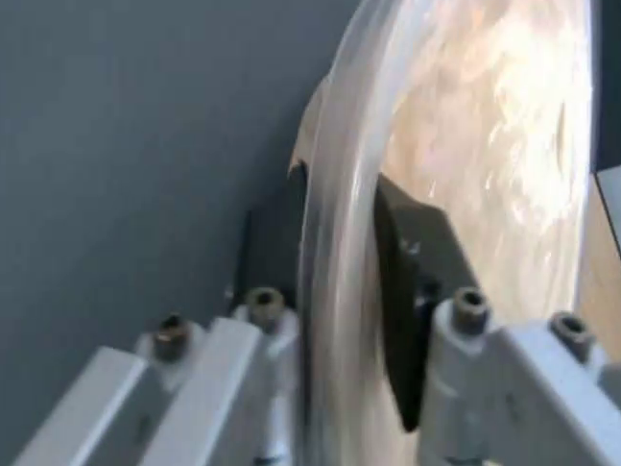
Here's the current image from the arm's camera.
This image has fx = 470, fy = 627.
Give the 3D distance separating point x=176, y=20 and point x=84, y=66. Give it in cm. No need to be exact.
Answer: The distance is about 3 cm.
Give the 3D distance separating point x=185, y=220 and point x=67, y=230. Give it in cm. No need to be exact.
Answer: The distance is about 3 cm.
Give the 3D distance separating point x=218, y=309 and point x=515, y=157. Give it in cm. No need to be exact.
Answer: The distance is about 12 cm.
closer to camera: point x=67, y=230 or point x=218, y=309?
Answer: Point x=67, y=230 is closer.
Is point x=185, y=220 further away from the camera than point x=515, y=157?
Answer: no
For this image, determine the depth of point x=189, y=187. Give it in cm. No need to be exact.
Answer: It's 14 cm away.
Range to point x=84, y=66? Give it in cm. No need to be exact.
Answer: Estimated at 12 cm.
